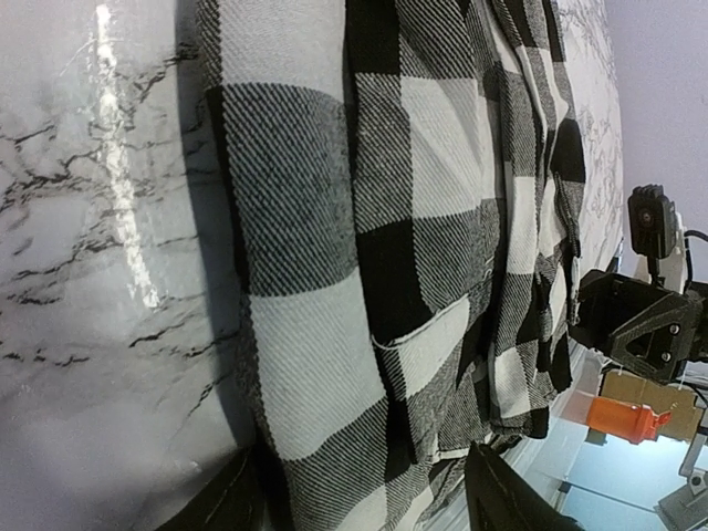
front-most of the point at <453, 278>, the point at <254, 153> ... point at <254, 153>
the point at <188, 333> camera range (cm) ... 8
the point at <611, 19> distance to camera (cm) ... 48
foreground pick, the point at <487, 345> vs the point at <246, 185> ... point at <246, 185>
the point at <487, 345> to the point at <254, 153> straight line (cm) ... 14
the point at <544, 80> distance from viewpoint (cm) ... 13
